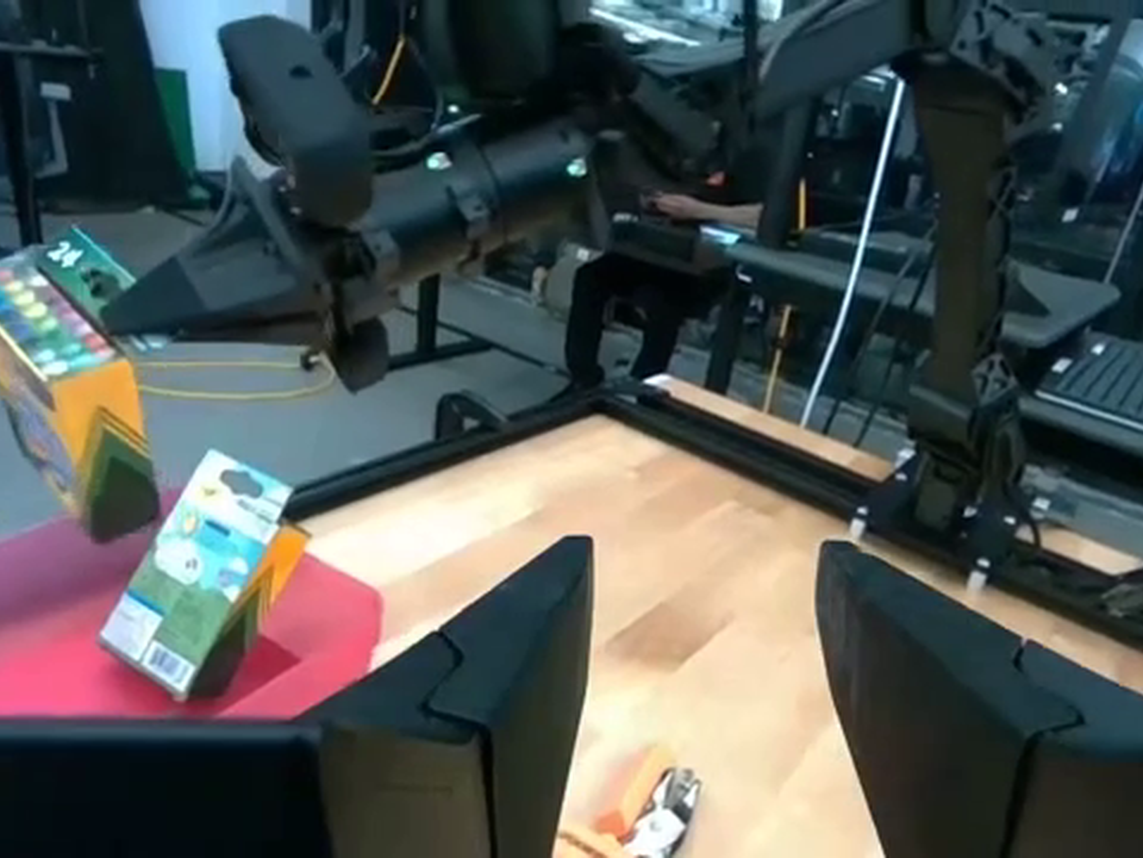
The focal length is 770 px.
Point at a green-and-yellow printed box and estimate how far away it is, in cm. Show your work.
Pixel: (34, 296)
Edge pixels: (32, 250), (134, 530)
Span in pixels = sqrt((134 - 32)^2 + (530 - 250)^2) = 298 px
Physical span: about 11.8 cm
Depth = focal length * physical span / span in pixels = 770 * 11.8 / 298 = 30.5 cm
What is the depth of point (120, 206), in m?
3.763
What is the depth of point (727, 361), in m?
2.514
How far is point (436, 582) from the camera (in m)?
0.540
